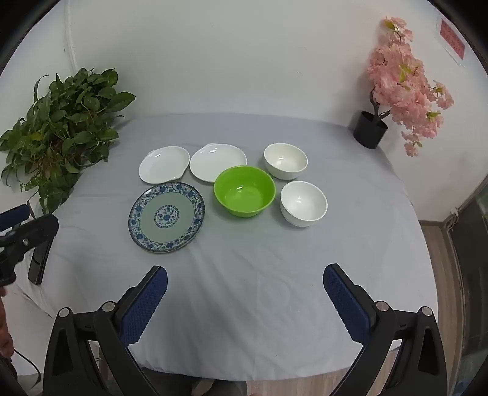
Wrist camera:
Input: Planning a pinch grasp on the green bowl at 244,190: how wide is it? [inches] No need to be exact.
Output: 5
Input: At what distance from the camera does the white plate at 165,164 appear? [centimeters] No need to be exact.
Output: 49
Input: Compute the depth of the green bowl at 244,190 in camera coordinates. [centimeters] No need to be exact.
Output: 44
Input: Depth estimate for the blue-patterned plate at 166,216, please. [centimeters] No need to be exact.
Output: 40
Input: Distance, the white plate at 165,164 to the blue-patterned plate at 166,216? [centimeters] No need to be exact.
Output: 18
